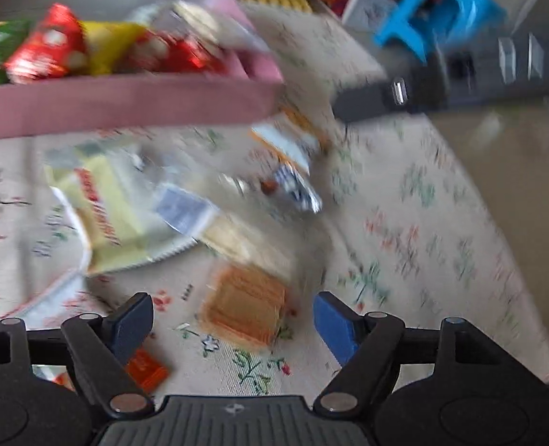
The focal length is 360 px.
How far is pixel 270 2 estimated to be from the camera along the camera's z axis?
1.061 meters

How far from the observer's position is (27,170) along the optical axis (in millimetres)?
175

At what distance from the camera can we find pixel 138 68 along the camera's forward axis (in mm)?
212

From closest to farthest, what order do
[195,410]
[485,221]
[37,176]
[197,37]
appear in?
[195,410] → [37,176] → [197,37] → [485,221]

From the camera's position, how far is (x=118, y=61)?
0.662 feet

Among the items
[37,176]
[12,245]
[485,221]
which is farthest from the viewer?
[485,221]

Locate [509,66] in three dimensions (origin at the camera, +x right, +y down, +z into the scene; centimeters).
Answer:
(6.5, -4.1, 7.4)

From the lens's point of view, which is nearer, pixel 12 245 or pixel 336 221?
pixel 12 245

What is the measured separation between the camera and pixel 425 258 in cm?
25.8

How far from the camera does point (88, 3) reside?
0.274m

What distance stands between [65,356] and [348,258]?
7.28 inches

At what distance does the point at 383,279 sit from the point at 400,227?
0.172ft

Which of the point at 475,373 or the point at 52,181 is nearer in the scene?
the point at 475,373

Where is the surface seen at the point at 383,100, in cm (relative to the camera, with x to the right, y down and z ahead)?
(4.0, -4.3, 11.7)

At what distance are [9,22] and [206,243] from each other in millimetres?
228

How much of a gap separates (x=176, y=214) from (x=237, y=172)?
72mm

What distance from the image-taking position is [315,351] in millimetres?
188

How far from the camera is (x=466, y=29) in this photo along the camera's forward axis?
95.3 cm

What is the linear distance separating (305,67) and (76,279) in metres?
0.294

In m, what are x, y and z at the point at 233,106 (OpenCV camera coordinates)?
(-0.028, -0.082, 0.241)

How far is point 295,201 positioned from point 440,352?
0.149m

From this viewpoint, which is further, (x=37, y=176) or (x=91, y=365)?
(x=37, y=176)

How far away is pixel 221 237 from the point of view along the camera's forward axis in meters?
0.180
